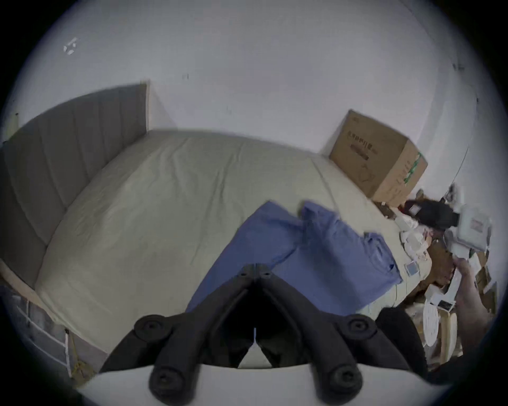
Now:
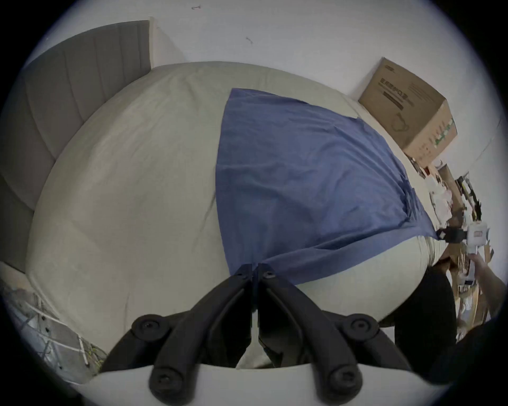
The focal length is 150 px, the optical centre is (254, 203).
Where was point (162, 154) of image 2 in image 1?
[152, 237]
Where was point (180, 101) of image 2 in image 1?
[166, 187]
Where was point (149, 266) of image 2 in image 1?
[146, 308]
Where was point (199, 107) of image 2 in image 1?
[179, 195]
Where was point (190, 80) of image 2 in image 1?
[175, 159]
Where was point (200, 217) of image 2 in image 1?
[176, 283]
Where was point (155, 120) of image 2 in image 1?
[147, 205]
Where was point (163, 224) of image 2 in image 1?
[154, 285]
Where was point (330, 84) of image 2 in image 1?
[301, 145]
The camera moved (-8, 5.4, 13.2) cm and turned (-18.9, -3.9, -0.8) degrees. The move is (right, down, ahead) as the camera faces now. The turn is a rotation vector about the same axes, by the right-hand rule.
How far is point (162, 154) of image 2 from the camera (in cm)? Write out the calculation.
Same point in image 1: (152, 237)
Lens distortion: too large to triangulate
Depth ≈ 20.7 cm
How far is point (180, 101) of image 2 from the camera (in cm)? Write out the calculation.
Same point in image 1: (166, 187)
Lens distortion: too large to triangulate
Depth ≈ 29.5 cm
